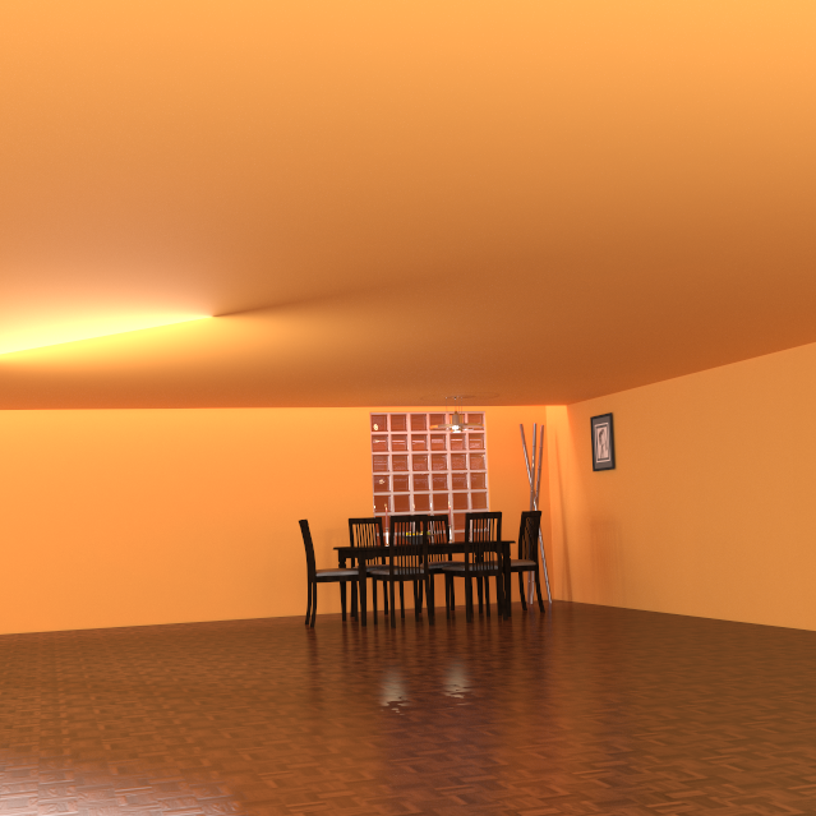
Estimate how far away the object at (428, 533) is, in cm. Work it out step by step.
Edges: (397, 534), (440, 534)
Actual size: about 33.2 cm
Size in the image = 440 - 397 = 43 px
Focal length: about 1130 px
Distance = focal length * actual size / size in the image = 1130 * 33.2 / 43 = 872.5 cm
